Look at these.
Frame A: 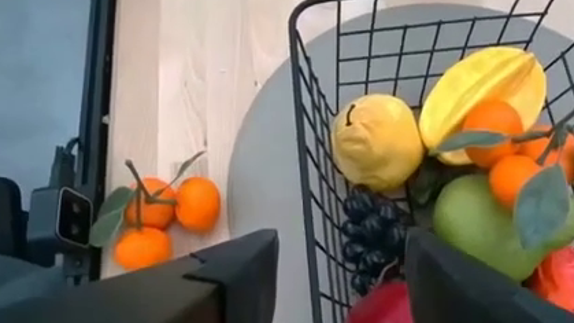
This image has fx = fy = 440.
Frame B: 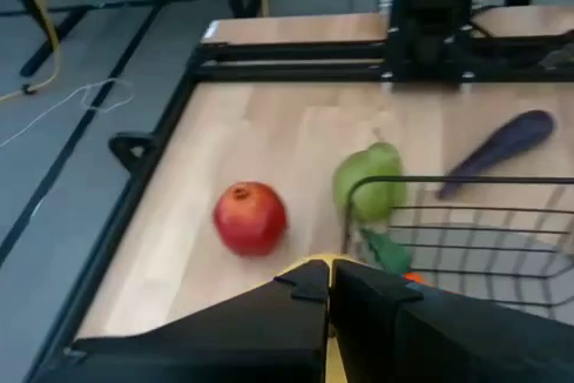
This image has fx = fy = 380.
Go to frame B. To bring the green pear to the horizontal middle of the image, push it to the left.
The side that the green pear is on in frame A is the right.
